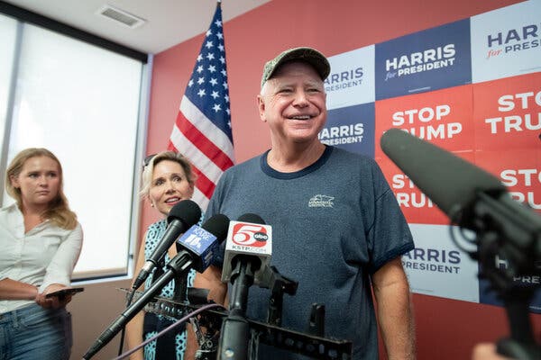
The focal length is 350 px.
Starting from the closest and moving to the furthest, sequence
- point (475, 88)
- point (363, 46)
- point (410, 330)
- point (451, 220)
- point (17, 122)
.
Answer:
point (451, 220) < point (410, 330) < point (475, 88) < point (363, 46) < point (17, 122)

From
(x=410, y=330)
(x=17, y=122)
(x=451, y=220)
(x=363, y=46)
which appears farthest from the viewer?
(x=17, y=122)

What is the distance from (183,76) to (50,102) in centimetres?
126

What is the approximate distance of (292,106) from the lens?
1.15 metres

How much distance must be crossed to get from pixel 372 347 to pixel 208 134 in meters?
1.78

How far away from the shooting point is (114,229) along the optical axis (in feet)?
12.1

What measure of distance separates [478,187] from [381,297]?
0.79m

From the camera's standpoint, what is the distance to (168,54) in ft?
12.5

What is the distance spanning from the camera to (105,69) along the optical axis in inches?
145

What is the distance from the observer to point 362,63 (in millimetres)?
2180

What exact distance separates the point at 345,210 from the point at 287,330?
511 mm

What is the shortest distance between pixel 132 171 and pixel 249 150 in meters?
1.65

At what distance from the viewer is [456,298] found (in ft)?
5.60

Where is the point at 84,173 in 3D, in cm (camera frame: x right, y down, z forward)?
(-184, -7, 348)

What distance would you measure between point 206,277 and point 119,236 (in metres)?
2.92

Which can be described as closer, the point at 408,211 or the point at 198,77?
the point at 408,211

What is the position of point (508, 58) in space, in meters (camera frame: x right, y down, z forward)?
(1.11, -0.57, 1.64)

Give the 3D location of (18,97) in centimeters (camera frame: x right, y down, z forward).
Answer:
(-223, -73, 311)

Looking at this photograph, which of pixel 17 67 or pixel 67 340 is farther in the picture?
pixel 17 67

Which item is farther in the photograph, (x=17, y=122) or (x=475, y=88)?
(x=17, y=122)

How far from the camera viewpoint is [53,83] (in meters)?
3.32

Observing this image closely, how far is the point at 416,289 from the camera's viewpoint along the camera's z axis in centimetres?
184

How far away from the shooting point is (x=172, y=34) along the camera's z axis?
3484 mm
